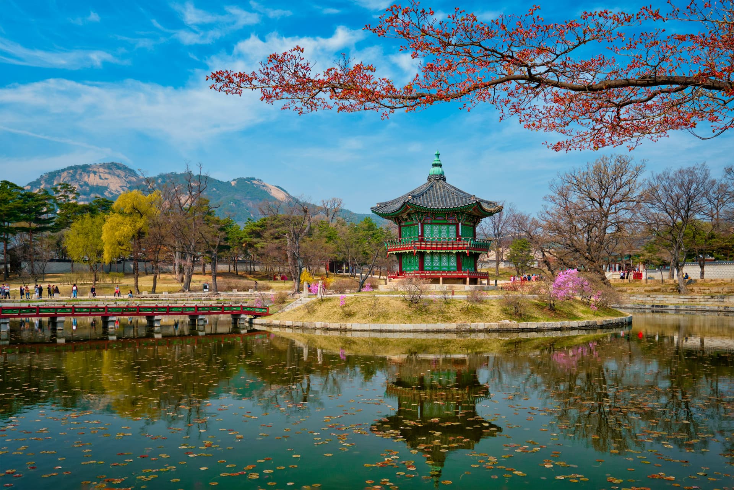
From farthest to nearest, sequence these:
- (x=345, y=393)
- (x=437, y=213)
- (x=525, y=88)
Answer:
1. (x=437, y=213)
2. (x=345, y=393)
3. (x=525, y=88)

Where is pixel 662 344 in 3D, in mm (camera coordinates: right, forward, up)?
(13950, 22281, -4671)

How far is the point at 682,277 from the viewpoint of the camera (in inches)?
2014

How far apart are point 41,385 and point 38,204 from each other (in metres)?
59.6

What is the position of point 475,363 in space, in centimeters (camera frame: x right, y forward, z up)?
(394, 1716, -432)

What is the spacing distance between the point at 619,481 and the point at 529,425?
2.80m

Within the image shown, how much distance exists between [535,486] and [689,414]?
5825 mm

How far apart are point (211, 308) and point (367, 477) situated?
26.8 metres

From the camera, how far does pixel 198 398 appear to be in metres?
12.1

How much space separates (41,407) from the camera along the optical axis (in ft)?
37.1

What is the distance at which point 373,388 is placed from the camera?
1338cm

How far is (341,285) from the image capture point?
4134 cm

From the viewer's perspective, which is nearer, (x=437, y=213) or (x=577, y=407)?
(x=577, y=407)

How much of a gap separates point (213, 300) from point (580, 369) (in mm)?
33495

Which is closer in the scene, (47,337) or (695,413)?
(695,413)

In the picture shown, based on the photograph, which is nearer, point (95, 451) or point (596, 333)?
point (95, 451)

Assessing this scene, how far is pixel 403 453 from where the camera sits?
27.0 feet

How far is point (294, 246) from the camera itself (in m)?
49.7

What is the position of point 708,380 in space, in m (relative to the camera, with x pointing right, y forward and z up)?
(10.17, 14.06, -4.02)

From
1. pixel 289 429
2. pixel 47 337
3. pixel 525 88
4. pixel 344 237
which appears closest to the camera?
pixel 525 88

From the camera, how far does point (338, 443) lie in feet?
28.7

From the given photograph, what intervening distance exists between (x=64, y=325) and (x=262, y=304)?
1374 cm

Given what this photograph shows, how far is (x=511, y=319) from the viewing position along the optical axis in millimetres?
28953
